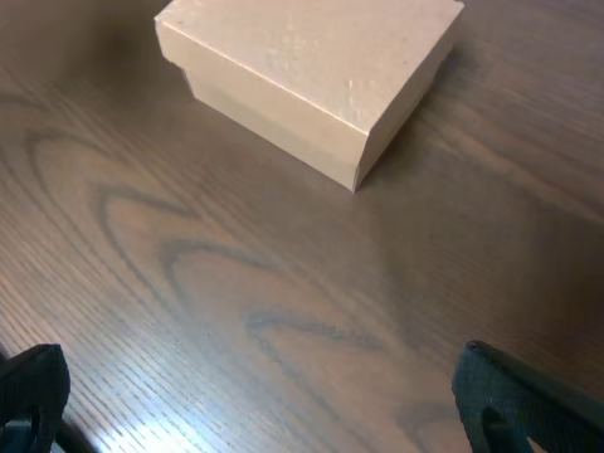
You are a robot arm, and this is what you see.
Question: Please tell me the depth of the spot at pixel (x=152, y=71) as seen from the camera.
A) 0.639 metres B) 0.424 metres
Answer: B

Question: Which of the spot at pixel (x=593, y=159) and the spot at pixel (x=326, y=49) is at the front, depth-wise?
A) the spot at pixel (x=326, y=49) B) the spot at pixel (x=593, y=159)
Answer: A

Question: Work out how far the spot at pixel (x=152, y=71) is from the spot at pixel (x=128, y=342).
A) 0.970 metres B) 0.523 metres C) 0.152 metres D) 0.282 metres
Answer: D

